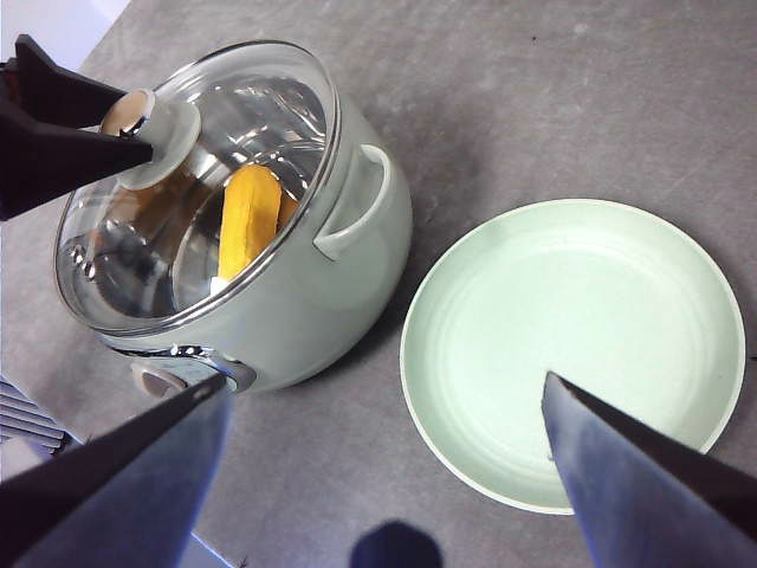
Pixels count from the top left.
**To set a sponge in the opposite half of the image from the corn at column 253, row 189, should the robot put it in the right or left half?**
Right

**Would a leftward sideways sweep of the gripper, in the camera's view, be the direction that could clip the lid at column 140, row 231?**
Yes

